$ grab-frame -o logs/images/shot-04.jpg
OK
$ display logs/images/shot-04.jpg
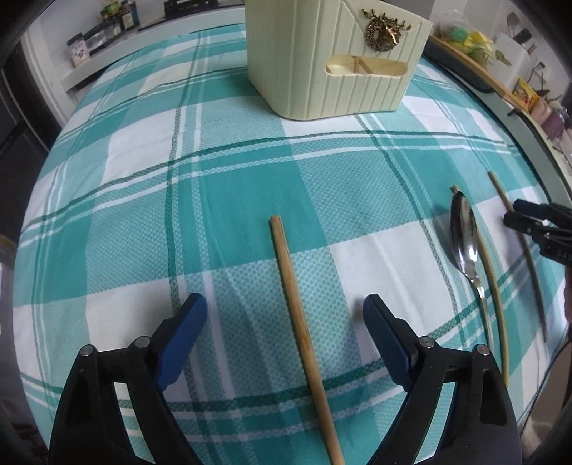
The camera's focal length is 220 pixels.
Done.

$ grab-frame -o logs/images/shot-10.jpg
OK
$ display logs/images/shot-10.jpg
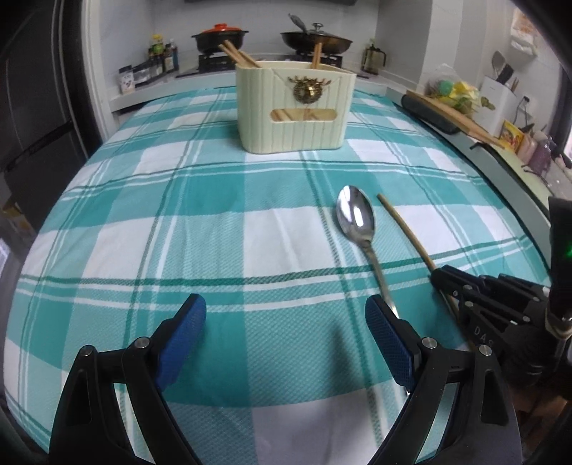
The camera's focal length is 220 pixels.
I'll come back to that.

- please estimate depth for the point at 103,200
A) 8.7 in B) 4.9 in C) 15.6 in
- A)
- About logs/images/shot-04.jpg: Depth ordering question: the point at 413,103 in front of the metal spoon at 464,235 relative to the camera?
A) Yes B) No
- B)
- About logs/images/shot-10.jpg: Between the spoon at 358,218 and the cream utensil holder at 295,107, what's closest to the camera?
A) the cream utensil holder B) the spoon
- B)
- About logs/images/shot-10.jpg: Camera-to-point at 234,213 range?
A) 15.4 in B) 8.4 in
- B)
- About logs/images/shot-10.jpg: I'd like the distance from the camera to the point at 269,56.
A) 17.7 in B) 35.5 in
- B)
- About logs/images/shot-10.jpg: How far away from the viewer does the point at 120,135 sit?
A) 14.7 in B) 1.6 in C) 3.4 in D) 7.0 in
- A)
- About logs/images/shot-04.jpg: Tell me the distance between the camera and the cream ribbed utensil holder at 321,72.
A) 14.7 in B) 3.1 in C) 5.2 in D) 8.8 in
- C)
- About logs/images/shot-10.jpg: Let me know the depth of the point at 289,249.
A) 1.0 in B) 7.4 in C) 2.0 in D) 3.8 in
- B)
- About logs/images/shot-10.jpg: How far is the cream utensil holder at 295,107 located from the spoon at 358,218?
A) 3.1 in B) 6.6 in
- B)
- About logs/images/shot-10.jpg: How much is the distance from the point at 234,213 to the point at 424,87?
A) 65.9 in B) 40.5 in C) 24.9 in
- B)
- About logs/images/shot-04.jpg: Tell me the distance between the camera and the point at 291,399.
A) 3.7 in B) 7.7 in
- A)
